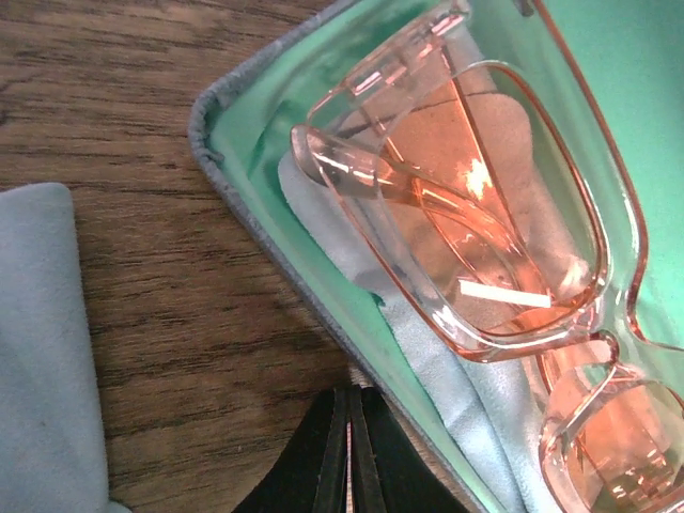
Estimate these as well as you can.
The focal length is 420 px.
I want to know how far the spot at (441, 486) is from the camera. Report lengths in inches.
2
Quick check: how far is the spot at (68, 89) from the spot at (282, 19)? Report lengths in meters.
0.04
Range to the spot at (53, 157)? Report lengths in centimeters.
7
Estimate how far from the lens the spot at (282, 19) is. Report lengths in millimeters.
83
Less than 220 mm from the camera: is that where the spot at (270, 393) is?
yes
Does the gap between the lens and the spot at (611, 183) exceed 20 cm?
no
